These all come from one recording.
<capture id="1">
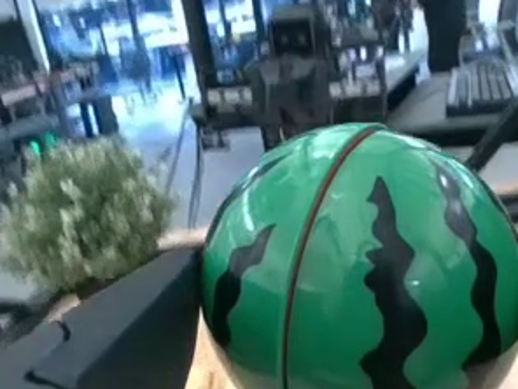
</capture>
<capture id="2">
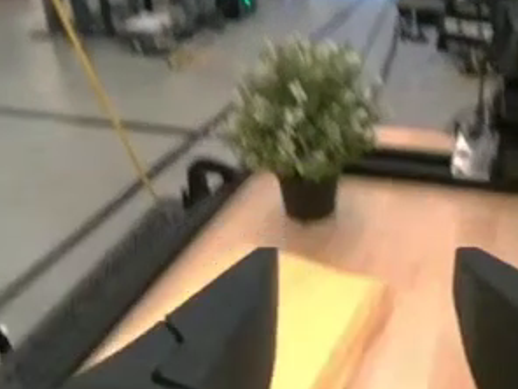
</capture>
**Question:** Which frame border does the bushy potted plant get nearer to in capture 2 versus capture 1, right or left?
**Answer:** Right.

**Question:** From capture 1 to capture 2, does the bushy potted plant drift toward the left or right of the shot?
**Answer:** Right.

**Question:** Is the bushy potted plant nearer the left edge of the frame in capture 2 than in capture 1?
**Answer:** No.

